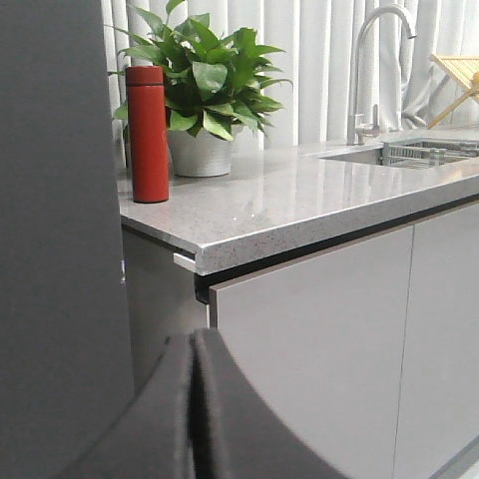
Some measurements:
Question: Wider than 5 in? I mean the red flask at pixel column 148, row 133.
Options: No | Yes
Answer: No

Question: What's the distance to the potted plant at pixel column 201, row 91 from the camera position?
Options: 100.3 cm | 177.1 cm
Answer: 100.3 cm

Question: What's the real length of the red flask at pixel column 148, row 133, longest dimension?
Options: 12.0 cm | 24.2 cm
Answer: 24.2 cm

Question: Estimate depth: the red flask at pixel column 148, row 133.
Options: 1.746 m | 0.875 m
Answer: 0.875 m

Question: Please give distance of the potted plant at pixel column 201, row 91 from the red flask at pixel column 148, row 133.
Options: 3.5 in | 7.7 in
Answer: 7.7 in

